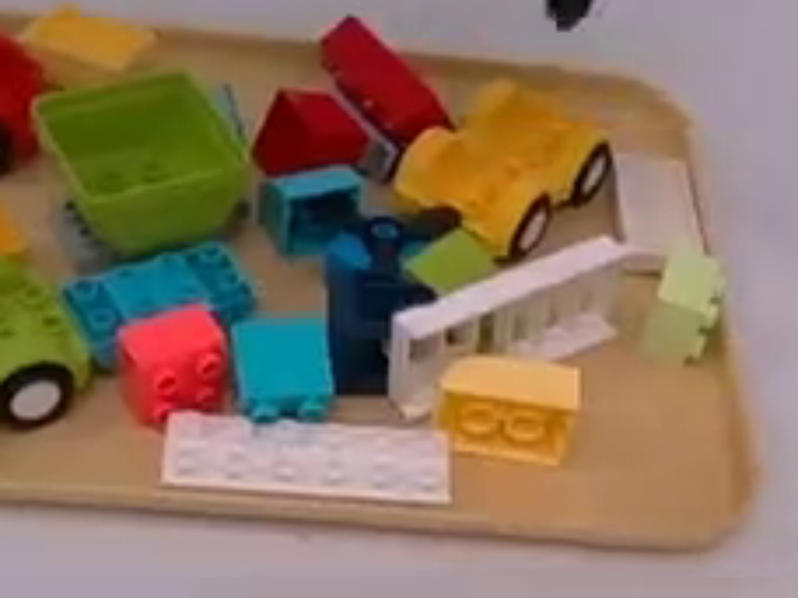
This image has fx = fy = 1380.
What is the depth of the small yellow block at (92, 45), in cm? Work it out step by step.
Physical span ≈ 5.2 cm
Opposite edges: (26, 45), (152, 45)
Span in pixels = 152 − 26 = 126 px
Depth = focal length × physical span / span in pixels = 1380 × 5.2 / 126 = 57.0 cm
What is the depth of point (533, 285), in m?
0.487
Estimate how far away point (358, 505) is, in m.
0.457
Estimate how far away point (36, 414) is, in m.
0.462
